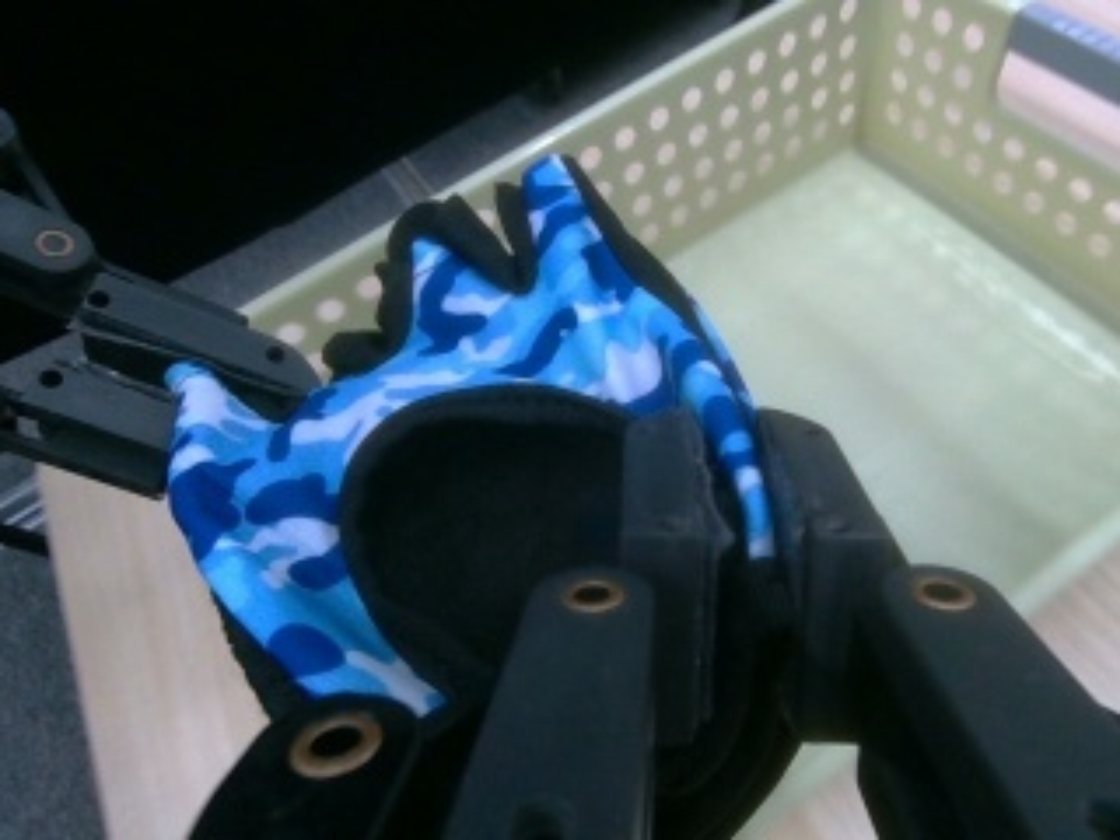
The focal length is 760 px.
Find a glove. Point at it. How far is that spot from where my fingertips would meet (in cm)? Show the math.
Where the fingertips would meet: pixel (709, 464), depth ≈ 11.2 cm
Glove: pixel (544, 337), depth ≈ 10.9 cm
Ahead = object depth − fingertip depth = 10.9 − 11.2 = -0.3 cm
Right of the fingertips ≈ -2.4 cm
Down from the fingertips ≈ -1.8 cm
Distance = √(ahead² + right² + down²) = √((-0.3)² + (-2.4)² + (-1.8)²) = 3.0 cm
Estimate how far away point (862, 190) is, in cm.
33.6
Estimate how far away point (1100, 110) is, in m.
0.336
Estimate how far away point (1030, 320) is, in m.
0.288
